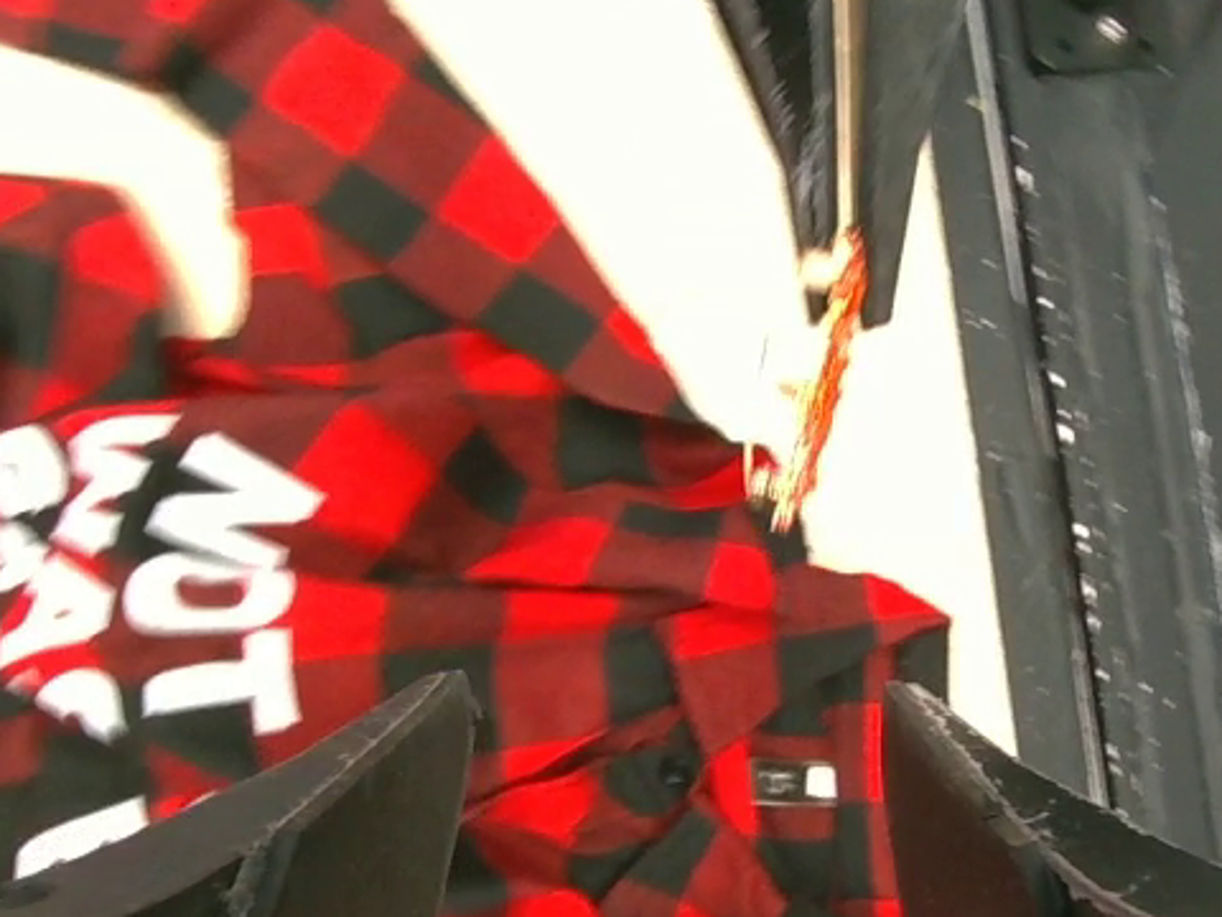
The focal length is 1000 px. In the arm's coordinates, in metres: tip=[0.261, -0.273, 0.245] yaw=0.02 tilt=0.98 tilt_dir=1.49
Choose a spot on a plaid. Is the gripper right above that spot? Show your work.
Plaid: pixel (182, 551)
Spot straight below the gripper: (610, 686)
Offset right in the image ~ -0.122 m
Offset up in the image ~ 0.037 m
Image right, in the arm's axes = (cos(yaw), sin(yaw)) = (cos(0.02), sin(0.02)) = (1.000, 0.020)
Image up, in the arm's axes = (-sin(yaw), cos(yaw)) = (-0.020, 1.000)
Move = offset right * image right + offset up * image up = -0.122 * (1.000, 0.020) + 0.037 * (-0.020, 1.000) = (-0.123, 0.035) m
Goal = tip + move = (0.261, -0.273) + (-0.123, 0.035) = (0.138, -0.238) m
Distance to move = sqrt((-0.123)**2 + 0.035**2) = 0.128 m
Lined up (within 0.02 m)? 0.128 >= 0.02, so no
